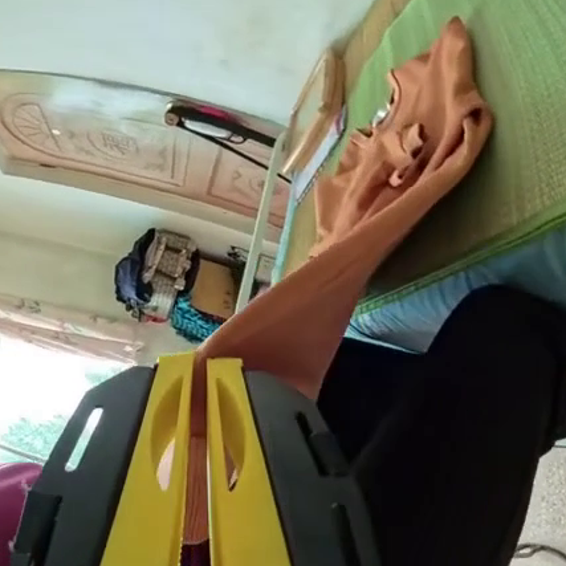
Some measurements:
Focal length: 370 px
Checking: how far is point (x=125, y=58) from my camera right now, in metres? The camera is 1.300 m from point (x=125, y=58).
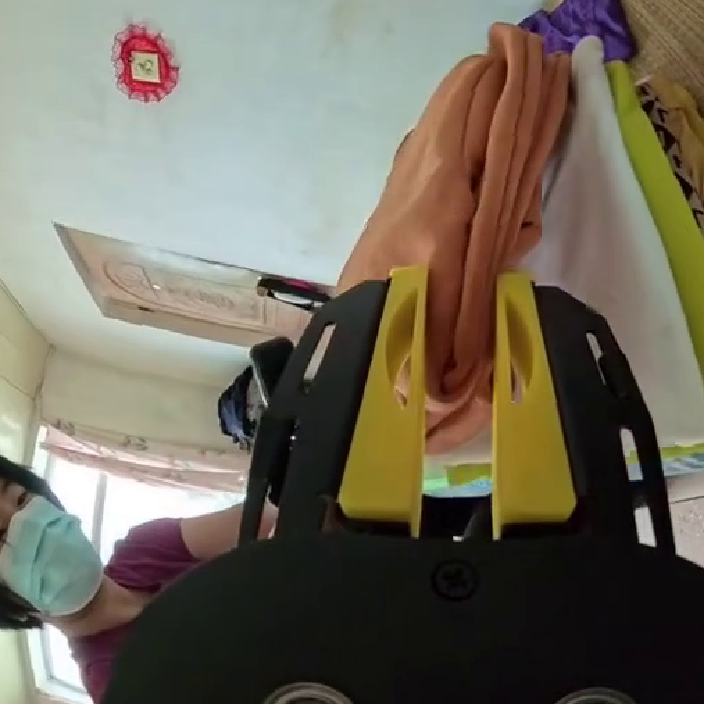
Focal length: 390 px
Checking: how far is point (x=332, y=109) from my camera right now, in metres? The camera is 1.058 m from point (x=332, y=109).
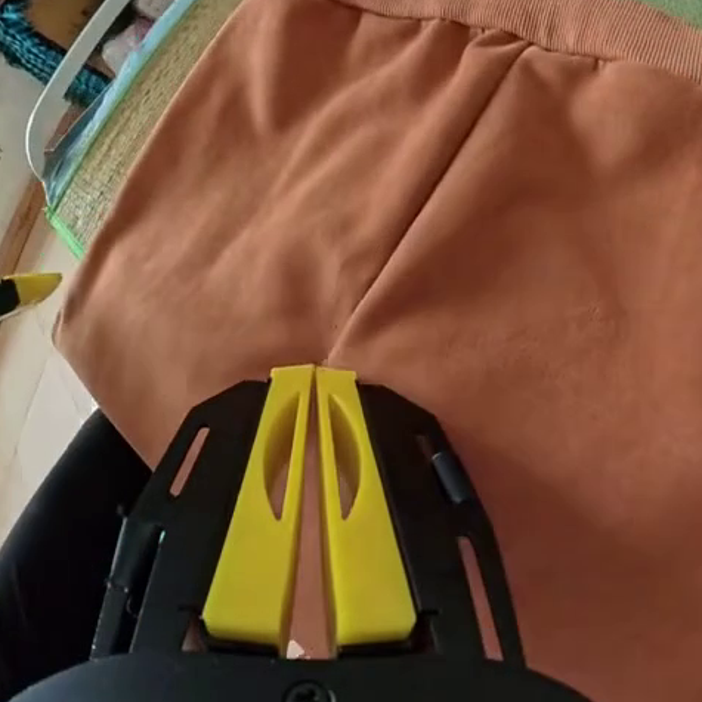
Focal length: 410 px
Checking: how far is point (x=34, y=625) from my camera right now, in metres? The camera is 0.215 m from point (x=34, y=625).
